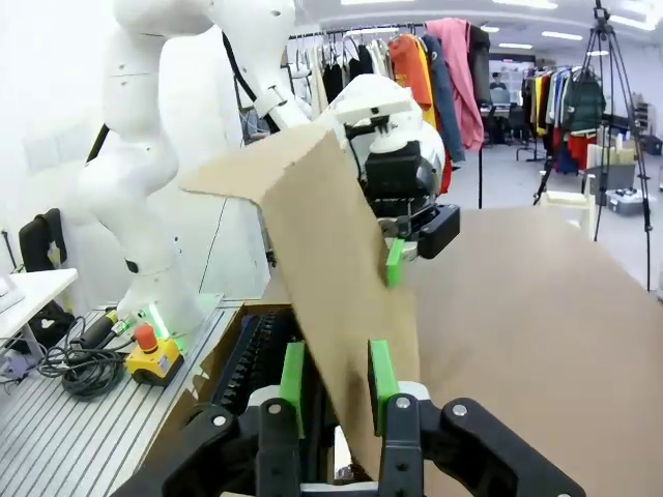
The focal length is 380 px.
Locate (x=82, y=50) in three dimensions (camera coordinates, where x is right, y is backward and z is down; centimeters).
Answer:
(-127.0, -138.6, -104.0)

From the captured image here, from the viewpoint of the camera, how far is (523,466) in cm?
7.4

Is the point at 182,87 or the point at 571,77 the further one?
the point at 571,77

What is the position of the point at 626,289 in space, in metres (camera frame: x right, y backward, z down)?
(0.430, -0.429, 0.050)

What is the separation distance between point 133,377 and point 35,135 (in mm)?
1831

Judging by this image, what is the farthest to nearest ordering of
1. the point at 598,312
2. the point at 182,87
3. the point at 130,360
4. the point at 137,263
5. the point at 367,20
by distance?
the point at 367,20 > the point at 182,87 > the point at 137,263 > the point at 130,360 > the point at 598,312

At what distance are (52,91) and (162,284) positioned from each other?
166.9cm

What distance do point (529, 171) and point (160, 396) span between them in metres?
4.804

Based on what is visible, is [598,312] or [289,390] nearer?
[289,390]

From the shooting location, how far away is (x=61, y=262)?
1.797m

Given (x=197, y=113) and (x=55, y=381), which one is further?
(x=197, y=113)

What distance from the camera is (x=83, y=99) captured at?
150.7 cm

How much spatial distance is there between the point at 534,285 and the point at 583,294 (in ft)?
0.254

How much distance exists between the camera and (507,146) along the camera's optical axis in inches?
227.82

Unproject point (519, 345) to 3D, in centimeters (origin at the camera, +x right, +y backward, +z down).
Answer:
(21.3, -38.4, 10.3)

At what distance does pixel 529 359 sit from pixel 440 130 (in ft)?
4.980

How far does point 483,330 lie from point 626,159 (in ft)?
11.550

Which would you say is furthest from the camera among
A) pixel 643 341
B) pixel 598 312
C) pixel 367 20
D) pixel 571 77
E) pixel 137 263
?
pixel 367 20

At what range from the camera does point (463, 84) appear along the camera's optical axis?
1.624 meters

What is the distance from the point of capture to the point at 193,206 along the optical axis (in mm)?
1655

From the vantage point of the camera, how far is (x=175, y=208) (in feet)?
5.390

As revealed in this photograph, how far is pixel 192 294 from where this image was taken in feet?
2.431

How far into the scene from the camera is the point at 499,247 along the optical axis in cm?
61.7
